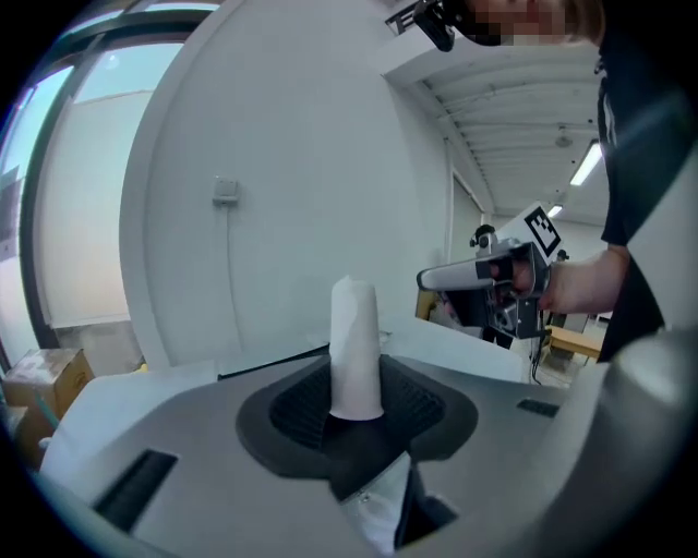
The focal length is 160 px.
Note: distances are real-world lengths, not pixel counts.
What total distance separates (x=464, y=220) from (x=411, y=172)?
2.002 m

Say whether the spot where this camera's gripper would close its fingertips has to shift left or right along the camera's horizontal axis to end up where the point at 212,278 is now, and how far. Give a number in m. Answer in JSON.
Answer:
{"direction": "left", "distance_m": 0.475}

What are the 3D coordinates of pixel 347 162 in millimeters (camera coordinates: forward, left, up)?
(719, 15, 572)

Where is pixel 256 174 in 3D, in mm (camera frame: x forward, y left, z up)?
(495, 341, 377)

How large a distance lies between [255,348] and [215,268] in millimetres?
344

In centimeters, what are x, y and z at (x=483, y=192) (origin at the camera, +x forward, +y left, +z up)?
(266.7, -279.7, 180.4)

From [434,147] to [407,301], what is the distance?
1.513m

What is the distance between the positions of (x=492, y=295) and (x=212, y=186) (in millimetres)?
758

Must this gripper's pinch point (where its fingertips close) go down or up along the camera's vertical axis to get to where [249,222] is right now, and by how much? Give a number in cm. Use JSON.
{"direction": "up", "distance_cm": 25.0}

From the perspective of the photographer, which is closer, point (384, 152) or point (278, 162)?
point (278, 162)

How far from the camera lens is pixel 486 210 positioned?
3459 millimetres

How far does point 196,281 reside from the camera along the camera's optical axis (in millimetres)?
428

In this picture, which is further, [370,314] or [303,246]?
[303,246]

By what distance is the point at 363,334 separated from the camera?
97mm

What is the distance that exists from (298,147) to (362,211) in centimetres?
43.4

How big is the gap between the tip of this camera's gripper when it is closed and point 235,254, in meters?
0.582

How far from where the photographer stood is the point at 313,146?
599 millimetres

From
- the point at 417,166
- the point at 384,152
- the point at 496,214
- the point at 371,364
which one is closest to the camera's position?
the point at 371,364

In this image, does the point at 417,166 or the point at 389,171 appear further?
the point at 417,166

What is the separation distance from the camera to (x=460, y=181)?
2.086 m

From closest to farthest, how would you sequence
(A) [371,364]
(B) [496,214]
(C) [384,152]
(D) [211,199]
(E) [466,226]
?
(A) [371,364]
(D) [211,199]
(C) [384,152]
(E) [466,226]
(B) [496,214]

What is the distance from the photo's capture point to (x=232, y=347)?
1.717 feet

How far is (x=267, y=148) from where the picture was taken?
493 mm

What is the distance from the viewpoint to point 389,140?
2.879 ft

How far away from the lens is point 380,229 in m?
0.930

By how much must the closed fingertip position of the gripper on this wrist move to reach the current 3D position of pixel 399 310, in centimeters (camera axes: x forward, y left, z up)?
(108.4, -36.1, -18.8)

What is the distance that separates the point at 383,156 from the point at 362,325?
1.104 metres
